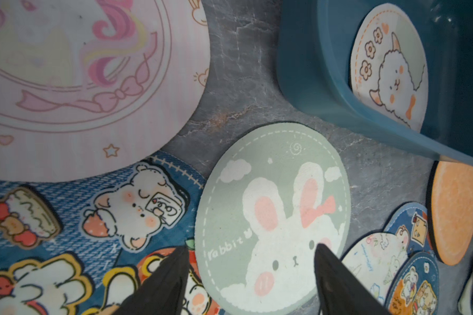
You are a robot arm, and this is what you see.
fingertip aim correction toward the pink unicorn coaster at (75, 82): Left: 10.6 cm; up: 7.7 cm
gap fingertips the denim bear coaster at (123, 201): 9.1 cm
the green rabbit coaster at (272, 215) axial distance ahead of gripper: 6.4 cm
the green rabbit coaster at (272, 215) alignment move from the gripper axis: Right: 2.4 cm; down: 3.6 cm
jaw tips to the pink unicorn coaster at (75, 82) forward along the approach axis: 5.4 cm
